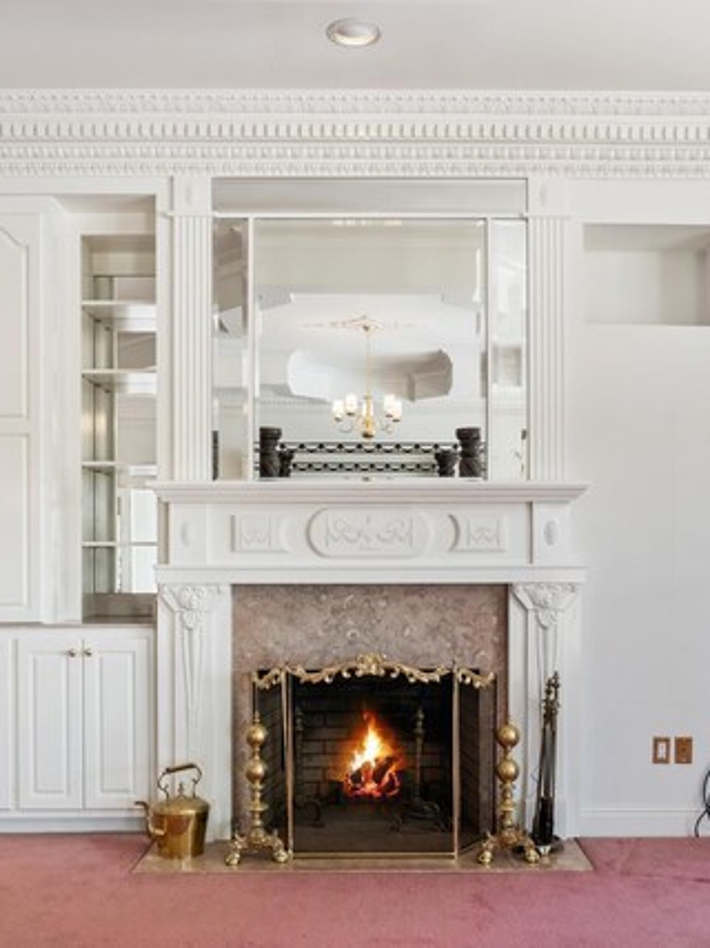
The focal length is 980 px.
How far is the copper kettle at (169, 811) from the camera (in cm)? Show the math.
Opposite edges: (173, 764), (173, 860)
Real size ~ 34.1 cm
Size in pixels = 860 - 764 = 96 px
Depth = focal length * real size / size in pixels = 980 * 34.1 / 96 = 348.1 cm
